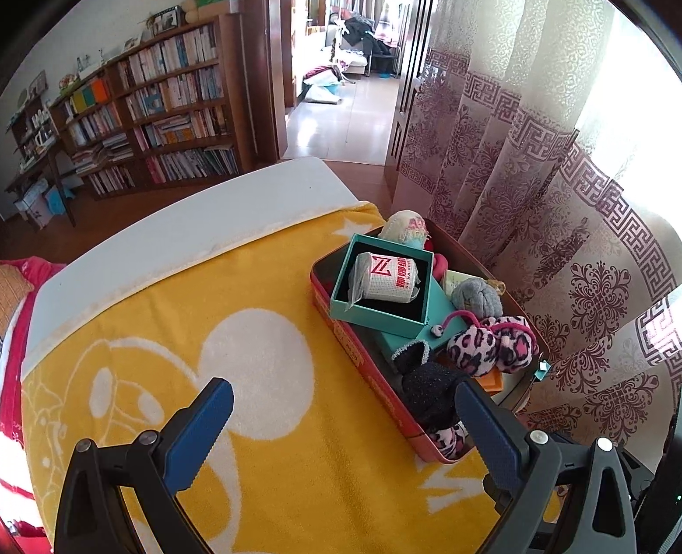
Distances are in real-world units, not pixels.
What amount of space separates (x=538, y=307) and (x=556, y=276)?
0.267 feet

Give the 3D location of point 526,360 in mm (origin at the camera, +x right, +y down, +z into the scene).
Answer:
(166, 71, 190)

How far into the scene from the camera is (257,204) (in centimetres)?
44.2

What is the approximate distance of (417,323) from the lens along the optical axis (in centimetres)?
21.8

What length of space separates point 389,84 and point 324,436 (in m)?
4.342

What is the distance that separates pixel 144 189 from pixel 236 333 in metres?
2.160

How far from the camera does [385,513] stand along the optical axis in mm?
178

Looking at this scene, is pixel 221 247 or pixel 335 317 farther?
pixel 221 247

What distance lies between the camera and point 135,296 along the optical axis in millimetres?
326

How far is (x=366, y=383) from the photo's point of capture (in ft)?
0.862

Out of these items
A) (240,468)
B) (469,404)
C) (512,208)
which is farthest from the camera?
(512,208)

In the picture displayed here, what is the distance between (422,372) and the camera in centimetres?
20.4

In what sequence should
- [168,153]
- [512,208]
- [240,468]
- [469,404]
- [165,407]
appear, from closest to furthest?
[469,404] < [240,468] < [165,407] < [512,208] < [168,153]

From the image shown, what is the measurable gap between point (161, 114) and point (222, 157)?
53.2 centimetres

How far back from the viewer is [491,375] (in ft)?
0.683

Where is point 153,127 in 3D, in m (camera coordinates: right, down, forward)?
(-1.193, -0.989, 1.220)

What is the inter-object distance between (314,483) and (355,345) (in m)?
0.144

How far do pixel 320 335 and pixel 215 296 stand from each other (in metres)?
0.151

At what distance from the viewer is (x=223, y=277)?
1.129ft

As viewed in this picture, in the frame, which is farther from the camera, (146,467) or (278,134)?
(278,134)

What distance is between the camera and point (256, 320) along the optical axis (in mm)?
307

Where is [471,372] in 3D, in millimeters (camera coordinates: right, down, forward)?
(112, 80, 201)

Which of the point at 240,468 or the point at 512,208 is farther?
the point at 512,208
